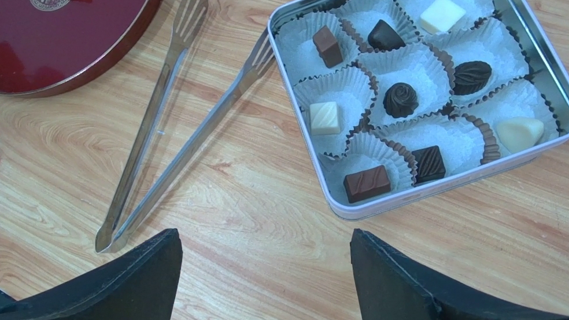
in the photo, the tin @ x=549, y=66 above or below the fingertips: above
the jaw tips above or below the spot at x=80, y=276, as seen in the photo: above
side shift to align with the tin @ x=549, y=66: right: 207mm
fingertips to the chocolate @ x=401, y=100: 213mm
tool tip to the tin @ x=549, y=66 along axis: 163mm
